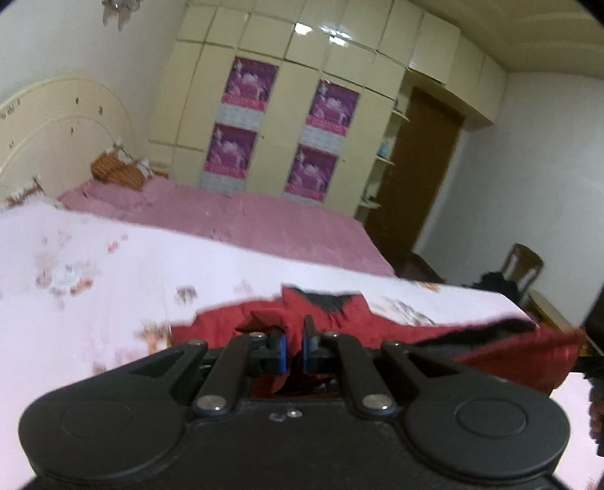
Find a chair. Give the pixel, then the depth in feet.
x=523, y=268, 6.0 feet
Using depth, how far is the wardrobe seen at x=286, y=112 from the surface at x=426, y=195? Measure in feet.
about 6.6 feet
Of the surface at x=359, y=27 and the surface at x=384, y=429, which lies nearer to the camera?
the surface at x=384, y=429
